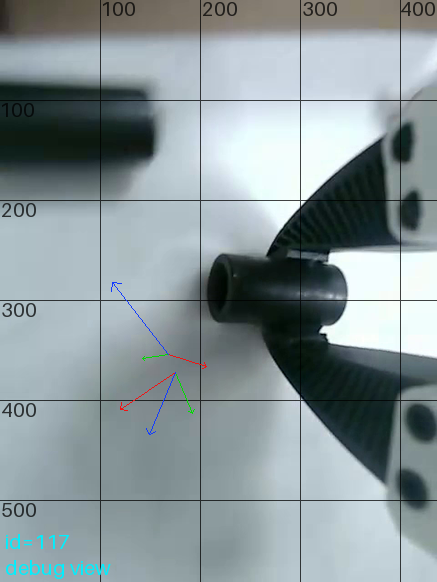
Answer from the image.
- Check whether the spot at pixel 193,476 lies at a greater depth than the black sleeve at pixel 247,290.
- yes
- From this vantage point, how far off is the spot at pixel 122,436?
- Depth: 0.133m.
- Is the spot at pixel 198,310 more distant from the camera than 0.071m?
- yes
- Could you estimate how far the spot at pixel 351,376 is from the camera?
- Approximately 0.095m.
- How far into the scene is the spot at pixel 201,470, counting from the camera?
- Maybe 0.145m.
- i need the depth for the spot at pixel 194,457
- I'd say 0.144m.
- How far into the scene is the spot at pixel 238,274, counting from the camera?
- The depth is 0.120m.
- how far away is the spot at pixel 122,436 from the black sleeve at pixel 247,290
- Estimated: 0.063m.
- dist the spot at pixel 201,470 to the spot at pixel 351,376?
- They're about 0.076m apart.
